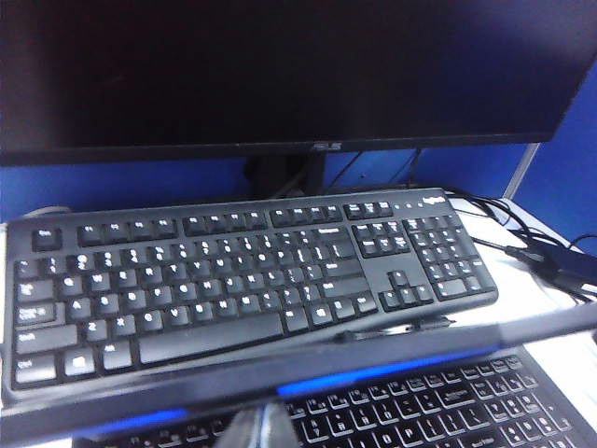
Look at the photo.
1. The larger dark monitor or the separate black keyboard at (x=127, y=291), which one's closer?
The larger dark monitor is closer to the camera.
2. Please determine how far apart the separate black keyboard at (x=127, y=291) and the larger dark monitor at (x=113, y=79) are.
Roughly 0.158 meters.
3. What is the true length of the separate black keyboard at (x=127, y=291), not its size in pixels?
It's about 0.433 meters long.
